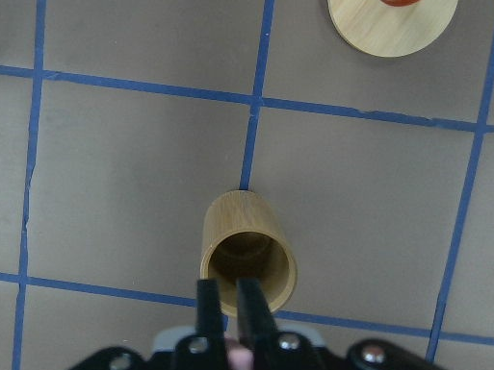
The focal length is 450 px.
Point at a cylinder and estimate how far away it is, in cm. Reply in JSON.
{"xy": [246, 244], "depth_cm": 49.1}
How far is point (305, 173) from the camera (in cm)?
48.9
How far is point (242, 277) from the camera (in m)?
0.446
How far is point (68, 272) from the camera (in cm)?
52.0
